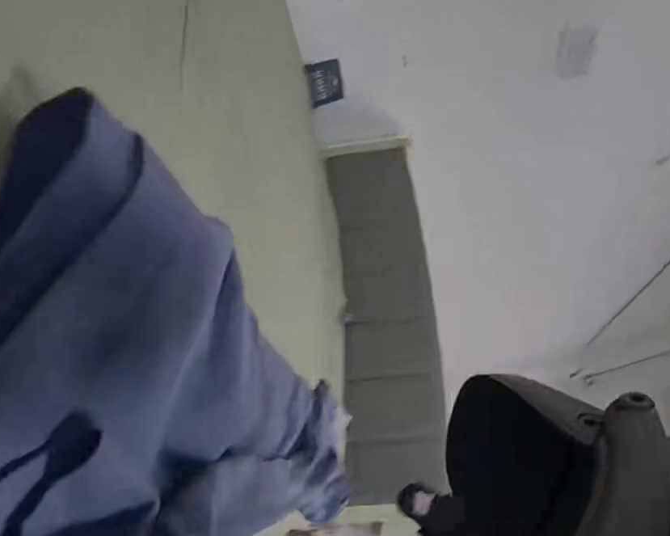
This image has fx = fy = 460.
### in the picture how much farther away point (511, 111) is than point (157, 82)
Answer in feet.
4.5

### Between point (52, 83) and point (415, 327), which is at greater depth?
point (415, 327)

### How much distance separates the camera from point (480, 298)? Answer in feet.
9.0

